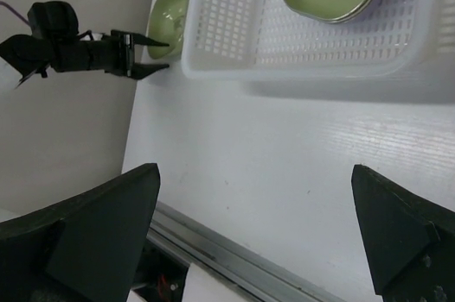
**lateral offset of the bin at x=242, y=10 from the gripper fingers in mm?**
36 to the left

**how much further forward from the jaw tips to the bin at x=242, y=10
Report lengths in mm. Just the number.**
407

